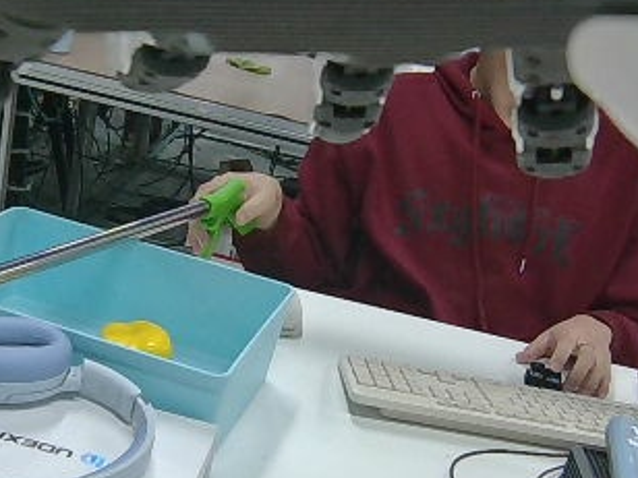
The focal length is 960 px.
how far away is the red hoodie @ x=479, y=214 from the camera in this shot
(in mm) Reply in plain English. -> The depth is 1374 mm.
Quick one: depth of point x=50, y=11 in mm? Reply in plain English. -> It's 99 mm away.
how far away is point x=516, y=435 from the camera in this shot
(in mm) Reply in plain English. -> Estimated at 977 mm.
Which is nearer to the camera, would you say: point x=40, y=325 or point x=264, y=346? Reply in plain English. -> I'd say point x=40, y=325.
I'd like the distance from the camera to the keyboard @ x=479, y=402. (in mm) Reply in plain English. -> It's about 1002 mm away.
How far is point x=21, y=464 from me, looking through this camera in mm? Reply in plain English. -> I'd estimate 650 mm.
